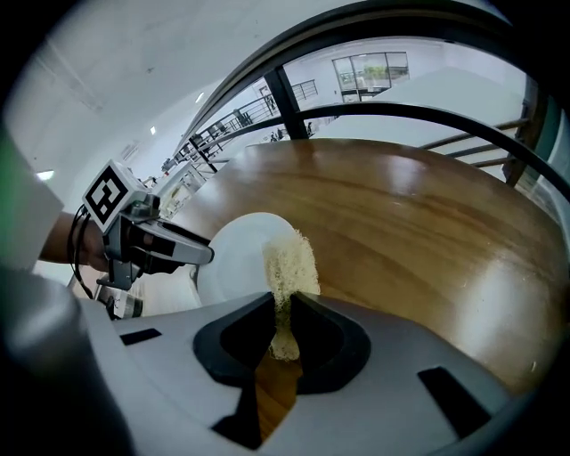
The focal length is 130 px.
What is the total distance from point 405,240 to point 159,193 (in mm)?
1917

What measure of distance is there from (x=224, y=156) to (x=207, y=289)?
5.20 m

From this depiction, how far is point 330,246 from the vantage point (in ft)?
0.50

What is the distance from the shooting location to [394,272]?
0.11 metres

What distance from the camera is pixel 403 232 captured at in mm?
120

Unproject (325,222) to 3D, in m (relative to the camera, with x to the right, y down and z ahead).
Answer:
(0.058, -0.006, 0.173)

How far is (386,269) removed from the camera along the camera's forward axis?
11.2cm

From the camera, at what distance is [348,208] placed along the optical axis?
168 mm

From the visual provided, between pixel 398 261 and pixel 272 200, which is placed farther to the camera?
pixel 272 200

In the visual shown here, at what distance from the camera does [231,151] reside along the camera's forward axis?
4.26 m

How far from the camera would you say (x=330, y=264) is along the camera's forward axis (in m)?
0.14

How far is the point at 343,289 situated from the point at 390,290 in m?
0.05

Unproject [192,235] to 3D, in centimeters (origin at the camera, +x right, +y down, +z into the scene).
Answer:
(-14.9, 1.5, 20.1)

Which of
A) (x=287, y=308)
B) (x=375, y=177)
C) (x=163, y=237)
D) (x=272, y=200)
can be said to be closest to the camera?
(x=287, y=308)

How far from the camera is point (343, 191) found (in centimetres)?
18.6

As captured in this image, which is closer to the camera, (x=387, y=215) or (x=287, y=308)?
(x=287, y=308)

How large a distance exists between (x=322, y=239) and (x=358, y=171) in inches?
5.14
